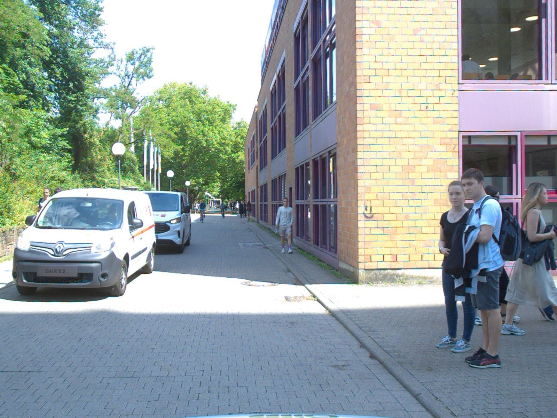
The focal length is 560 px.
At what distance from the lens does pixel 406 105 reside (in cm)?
1087

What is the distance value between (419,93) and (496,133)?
1700 mm

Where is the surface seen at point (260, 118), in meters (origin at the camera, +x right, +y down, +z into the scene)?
(-1.26, -6.13, 40.00)

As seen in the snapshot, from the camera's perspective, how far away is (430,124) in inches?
430

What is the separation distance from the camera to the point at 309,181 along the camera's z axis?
19.3 metres

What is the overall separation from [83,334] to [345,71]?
300 inches

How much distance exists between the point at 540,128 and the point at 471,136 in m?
1.37

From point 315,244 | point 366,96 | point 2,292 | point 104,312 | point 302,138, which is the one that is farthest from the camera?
point 302,138

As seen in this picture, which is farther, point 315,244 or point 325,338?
point 315,244

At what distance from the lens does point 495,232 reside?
5.06 metres

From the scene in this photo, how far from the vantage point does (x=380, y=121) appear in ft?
35.4

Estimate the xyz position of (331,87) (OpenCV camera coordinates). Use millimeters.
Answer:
(1366, -2982, 14466)

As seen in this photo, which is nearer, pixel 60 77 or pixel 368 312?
pixel 368 312

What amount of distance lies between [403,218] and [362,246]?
0.95m

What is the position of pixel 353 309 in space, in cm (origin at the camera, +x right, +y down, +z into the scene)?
(113, 143, 845)

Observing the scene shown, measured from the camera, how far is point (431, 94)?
1089cm

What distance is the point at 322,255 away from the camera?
14.9m

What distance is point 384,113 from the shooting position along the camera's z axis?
10810mm

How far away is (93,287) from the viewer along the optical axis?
888cm

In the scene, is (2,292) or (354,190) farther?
(354,190)

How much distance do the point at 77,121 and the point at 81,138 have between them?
6.26 ft

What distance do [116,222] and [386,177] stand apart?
530cm

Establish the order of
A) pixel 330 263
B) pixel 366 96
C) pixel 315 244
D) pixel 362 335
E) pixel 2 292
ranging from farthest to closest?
pixel 315 244 → pixel 330 263 → pixel 366 96 → pixel 2 292 → pixel 362 335
